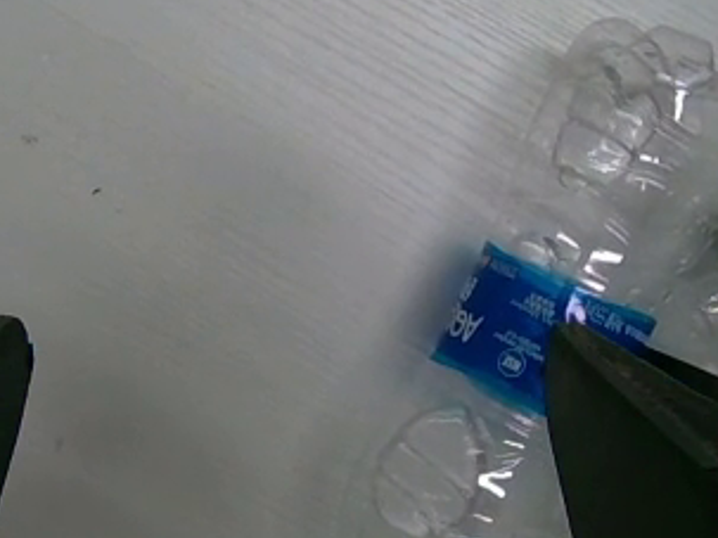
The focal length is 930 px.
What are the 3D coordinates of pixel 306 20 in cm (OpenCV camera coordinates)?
(-1.8, -8.5, 31.4)

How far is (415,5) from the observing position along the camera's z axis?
31.7cm

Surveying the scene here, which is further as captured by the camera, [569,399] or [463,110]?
[463,110]

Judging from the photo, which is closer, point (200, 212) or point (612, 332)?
point (612, 332)

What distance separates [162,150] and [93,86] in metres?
0.03

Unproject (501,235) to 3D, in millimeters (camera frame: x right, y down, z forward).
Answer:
(49, -12, 327)

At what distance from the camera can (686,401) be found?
0.354 feet

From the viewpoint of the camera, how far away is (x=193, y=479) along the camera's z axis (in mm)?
327

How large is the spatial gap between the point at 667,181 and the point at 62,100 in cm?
20.5

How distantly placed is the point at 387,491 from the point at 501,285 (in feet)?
0.31

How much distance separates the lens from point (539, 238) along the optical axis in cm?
32.7

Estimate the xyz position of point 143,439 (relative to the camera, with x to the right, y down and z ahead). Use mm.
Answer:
(-75, 59, 323)

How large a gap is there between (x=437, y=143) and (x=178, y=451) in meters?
0.14

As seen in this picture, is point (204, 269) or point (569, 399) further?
point (204, 269)

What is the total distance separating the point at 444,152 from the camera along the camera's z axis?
32.3 centimetres

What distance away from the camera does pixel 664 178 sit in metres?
0.32

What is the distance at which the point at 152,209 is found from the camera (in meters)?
0.32

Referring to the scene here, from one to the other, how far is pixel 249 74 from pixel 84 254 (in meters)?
0.08

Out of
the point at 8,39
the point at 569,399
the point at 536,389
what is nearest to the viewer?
the point at 569,399

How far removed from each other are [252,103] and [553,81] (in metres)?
0.10

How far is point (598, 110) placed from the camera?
0.32m

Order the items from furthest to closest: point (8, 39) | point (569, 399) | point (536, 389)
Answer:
point (8, 39) > point (536, 389) > point (569, 399)

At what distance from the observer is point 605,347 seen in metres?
0.13
